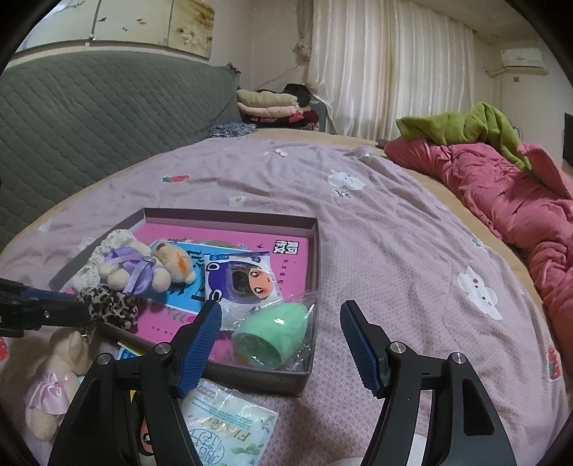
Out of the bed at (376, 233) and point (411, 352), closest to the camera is point (411, 352).
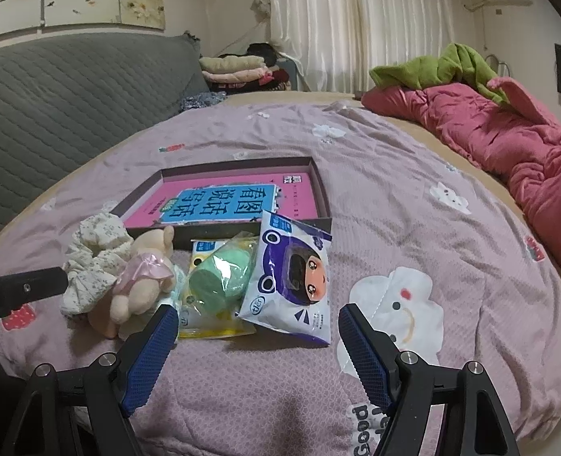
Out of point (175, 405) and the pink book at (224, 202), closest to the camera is point (175, 405).
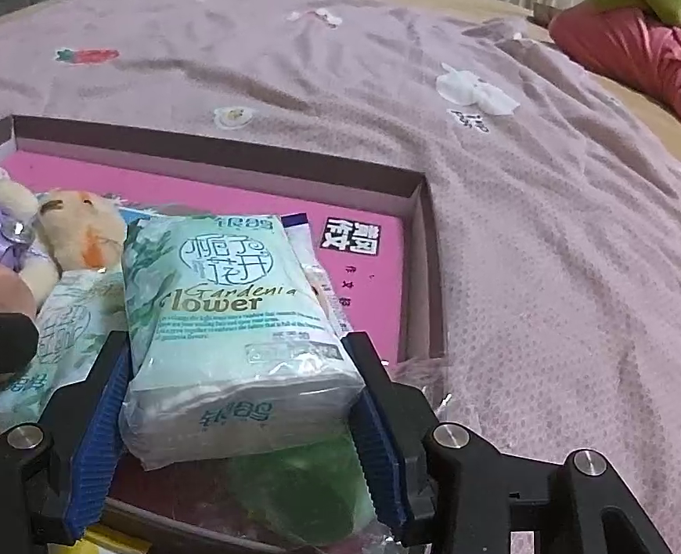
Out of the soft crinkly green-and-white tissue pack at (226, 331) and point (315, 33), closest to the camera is the soft crinkly green-and-white tissue pack at (226, 331).
